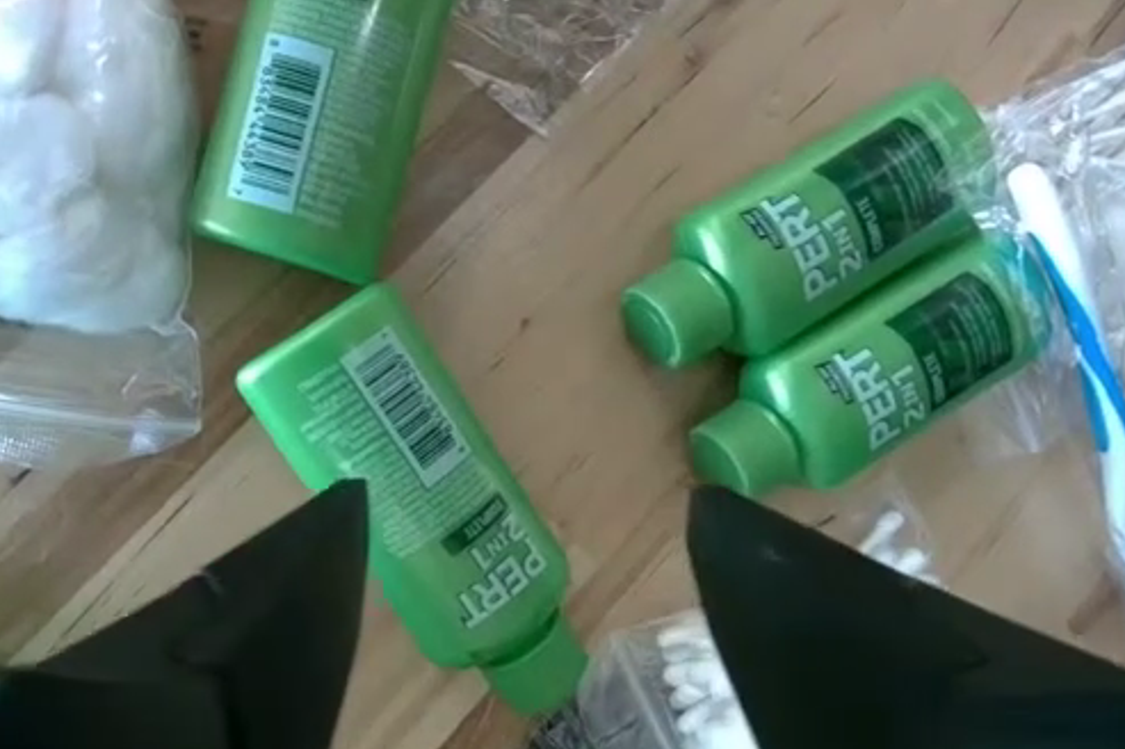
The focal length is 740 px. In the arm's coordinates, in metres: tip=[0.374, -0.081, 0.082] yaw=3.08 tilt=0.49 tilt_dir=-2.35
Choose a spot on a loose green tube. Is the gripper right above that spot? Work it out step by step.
Loose green tube: at (407, 501)
Going straight down, the gripper lands at: (441, 492)
Error right in the image ~ -0.007 m
Error up in the image ~ -0.001 m
Image right, in the arm's axes = (cos(yaw), sin(yaw)) = (cos(3.08), sin(3.08)) = (-0.998, 0.062)
Image up, in the arm's axes = (-sin(yaw), cos(yaw)) = (-0.062, -0.998)
Move = error right * image right + error up * image up = -0.007 * (-0.998, 0.062) + (-0.001) * (-0.062, -0.998) = (0.007, 0.001) m
Target = tip + move = (0.374, -0.081) + (0.007, 0.001) = (0.381, -0.080) m
Length of the move = sqrt(0.007**2 + 0.001**2) = 0.007 m
Lined up (within 0.02 m)? 0.007 < 0.02, so yes
